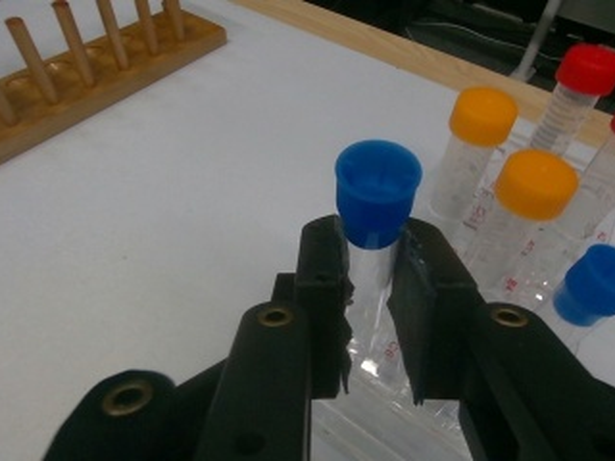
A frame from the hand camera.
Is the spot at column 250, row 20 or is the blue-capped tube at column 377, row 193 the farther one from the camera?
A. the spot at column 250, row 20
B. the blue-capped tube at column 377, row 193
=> A. the spot at column 250, row 20
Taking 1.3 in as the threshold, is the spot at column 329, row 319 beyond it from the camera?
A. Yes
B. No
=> A. Yes
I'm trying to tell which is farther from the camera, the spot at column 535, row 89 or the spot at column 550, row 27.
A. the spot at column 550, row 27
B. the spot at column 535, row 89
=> A. the spot at column 550, row 27
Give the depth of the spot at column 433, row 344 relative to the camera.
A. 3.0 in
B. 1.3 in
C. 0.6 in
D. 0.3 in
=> A. 3.0 in
